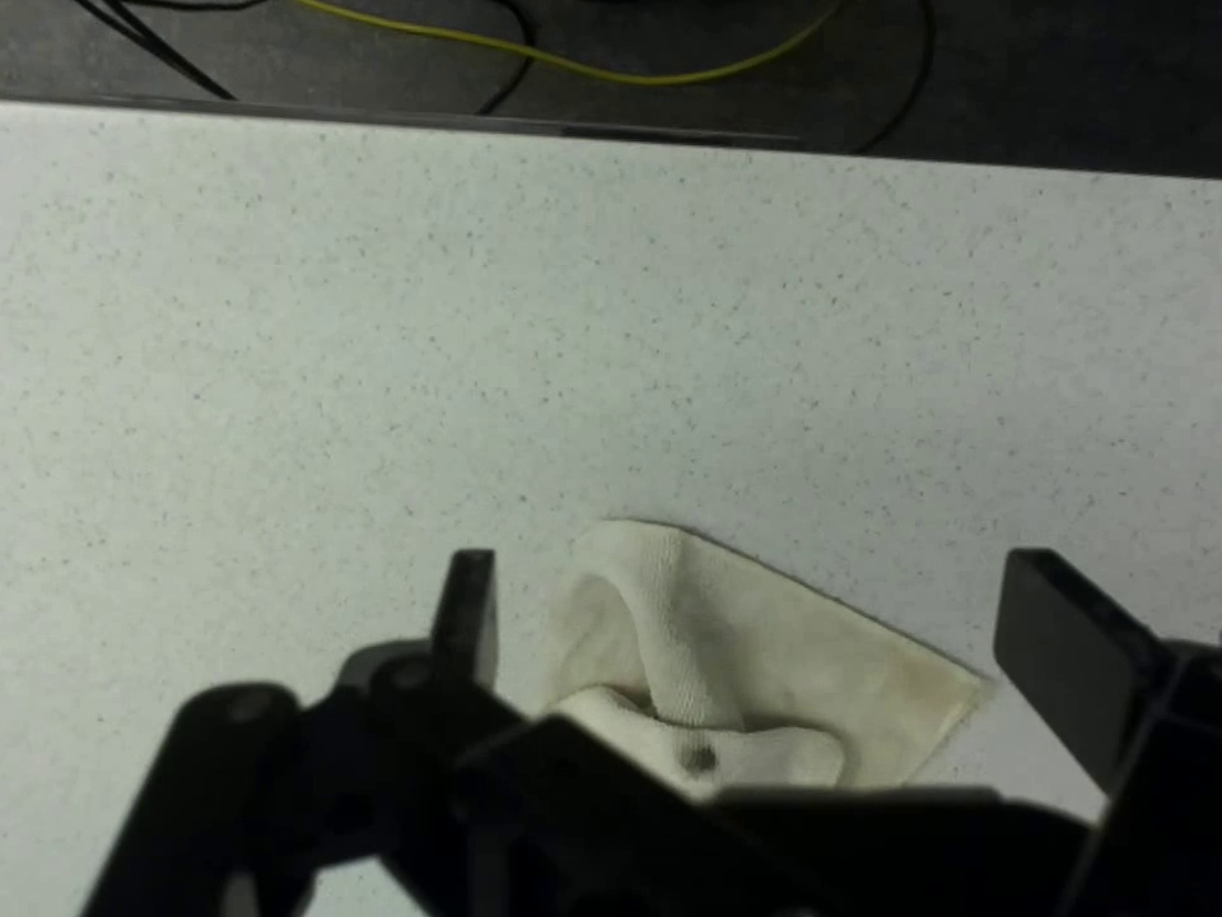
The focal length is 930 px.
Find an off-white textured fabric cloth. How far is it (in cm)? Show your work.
Location: (731, 676)
Opposite edges: (557, 599), (914, 771)
Apparent size = sqrt((914 - 557)^2 + (771 - 599)^2) = 396 px
Physical size ≈ 17.8 cm
Distance from the camera = focal length * physical size / apparent size = 930 * 17.8 / 396 = 41.8 cm
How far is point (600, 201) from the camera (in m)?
0.357
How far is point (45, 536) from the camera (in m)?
0.414
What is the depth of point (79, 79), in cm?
118.3
